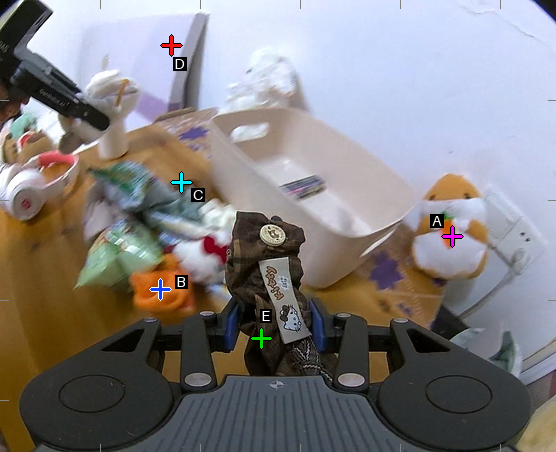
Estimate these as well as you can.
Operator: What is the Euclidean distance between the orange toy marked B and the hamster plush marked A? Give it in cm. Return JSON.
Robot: {"value_cm": 37.9}
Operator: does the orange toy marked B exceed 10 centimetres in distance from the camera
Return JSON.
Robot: {"value": true}
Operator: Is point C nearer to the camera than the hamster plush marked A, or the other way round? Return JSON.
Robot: {"value": "hamster plush marked A"}
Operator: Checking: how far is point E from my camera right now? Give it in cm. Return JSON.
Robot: {"value_cm": 11.0}
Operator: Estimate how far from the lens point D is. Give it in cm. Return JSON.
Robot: {"value_cm": 54.9}
